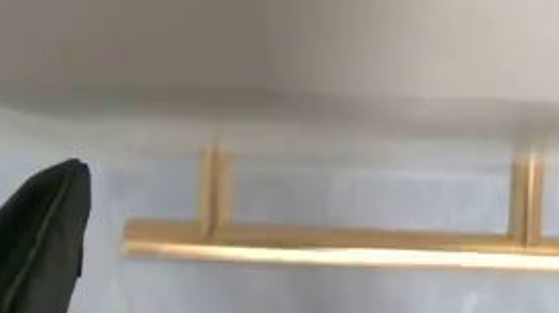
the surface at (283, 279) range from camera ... 0.28 m
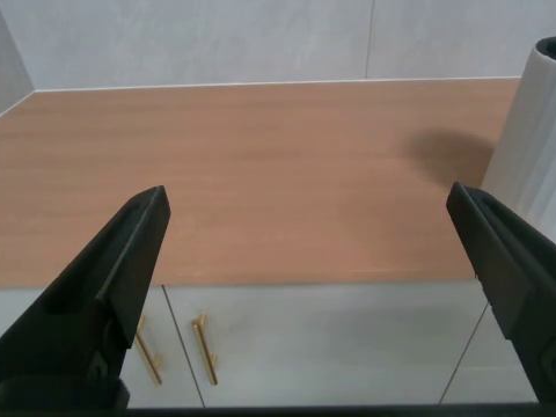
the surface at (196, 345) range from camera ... 0.53 m
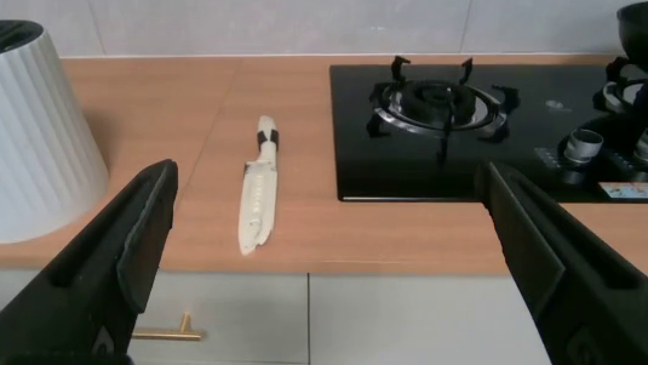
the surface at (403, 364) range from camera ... 0.60 m
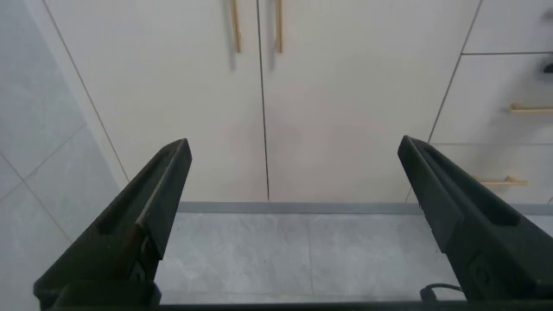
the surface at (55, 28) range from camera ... 0.55 m
